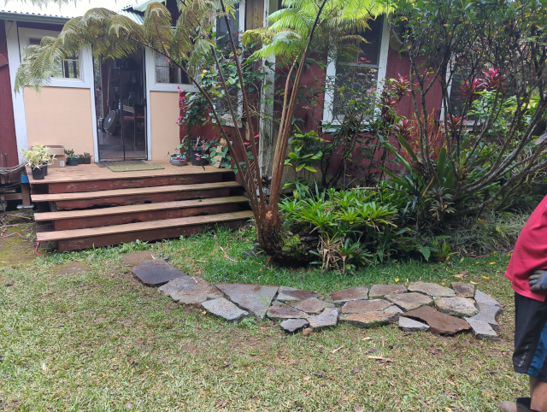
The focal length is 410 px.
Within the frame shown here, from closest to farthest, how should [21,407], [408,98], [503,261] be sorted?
[21,407]
[503,261]
[408,98]

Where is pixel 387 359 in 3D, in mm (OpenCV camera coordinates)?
(833, 1120, 2992)

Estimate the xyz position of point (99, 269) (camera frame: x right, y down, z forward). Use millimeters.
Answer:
(-1996, 731, 4703)

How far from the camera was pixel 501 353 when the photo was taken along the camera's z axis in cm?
307

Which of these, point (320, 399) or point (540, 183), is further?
point (540, 183)

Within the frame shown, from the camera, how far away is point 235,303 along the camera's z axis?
3830 mm

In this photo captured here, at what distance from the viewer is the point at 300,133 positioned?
6137mm

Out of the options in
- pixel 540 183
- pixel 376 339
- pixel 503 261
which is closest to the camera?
pixel 376 339

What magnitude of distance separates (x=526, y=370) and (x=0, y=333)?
363 cm

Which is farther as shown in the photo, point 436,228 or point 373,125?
point 373,125

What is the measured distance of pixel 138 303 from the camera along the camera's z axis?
12.8 ft

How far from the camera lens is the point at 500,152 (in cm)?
458

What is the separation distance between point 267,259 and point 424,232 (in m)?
2.03

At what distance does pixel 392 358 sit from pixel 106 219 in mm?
4239

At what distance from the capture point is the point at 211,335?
3.34 m

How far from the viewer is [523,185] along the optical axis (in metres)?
5.80

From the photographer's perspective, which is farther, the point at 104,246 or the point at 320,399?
the point at 104,246

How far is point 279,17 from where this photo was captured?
194 inches

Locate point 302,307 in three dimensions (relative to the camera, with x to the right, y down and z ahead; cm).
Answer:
(27, 92, 373)

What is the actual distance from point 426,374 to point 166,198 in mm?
4601

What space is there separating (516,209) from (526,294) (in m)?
4.57

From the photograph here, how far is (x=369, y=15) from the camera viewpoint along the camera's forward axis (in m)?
5.44

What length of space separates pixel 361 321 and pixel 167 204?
12.0 ft
